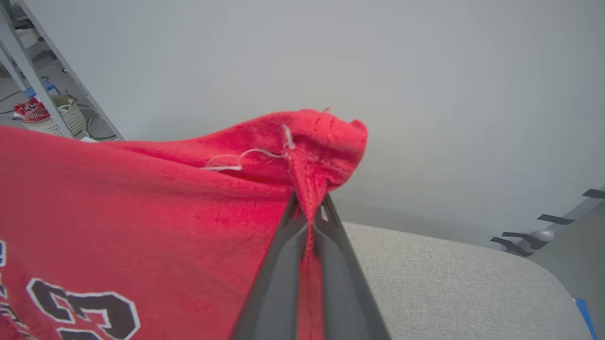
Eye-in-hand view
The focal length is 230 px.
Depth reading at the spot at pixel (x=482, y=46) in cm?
29.1cm

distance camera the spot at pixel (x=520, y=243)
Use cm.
50.8cm

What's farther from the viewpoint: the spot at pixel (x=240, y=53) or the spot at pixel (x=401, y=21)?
the spot at pixel (x=240, y=53)

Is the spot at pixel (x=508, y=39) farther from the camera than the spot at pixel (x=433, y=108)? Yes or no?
no

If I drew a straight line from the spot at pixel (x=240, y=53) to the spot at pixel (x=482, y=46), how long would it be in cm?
35.3cm

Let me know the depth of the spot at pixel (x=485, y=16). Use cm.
26.8cm

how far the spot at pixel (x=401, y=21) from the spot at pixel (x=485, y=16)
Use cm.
9.6cm

